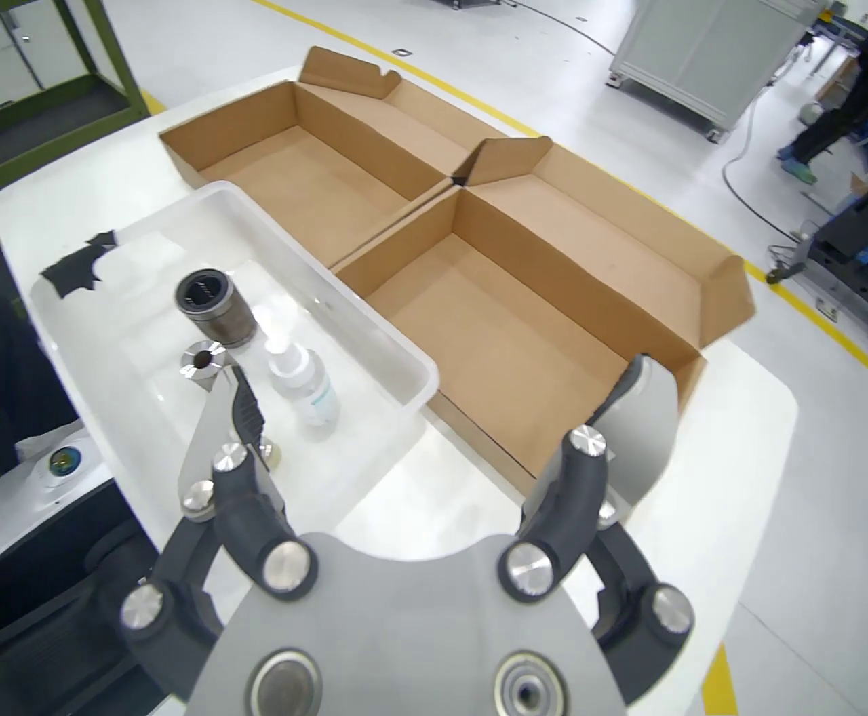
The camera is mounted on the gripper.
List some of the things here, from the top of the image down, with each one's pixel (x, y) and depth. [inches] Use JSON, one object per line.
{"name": "gray metal cabinet", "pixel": [712, 58], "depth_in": 61.0}
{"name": "open cardboard box", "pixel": [338, 154], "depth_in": 19.3}
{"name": "open cardboard box", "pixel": [531, 285], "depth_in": 15.7}
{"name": "metal cylindrical bearing", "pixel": [209, 298], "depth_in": 12.5}
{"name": "translucent plastic bin", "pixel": [121, 343], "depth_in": 12.8}
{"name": "white spray bottle", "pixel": [297, 372], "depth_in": 8.4}

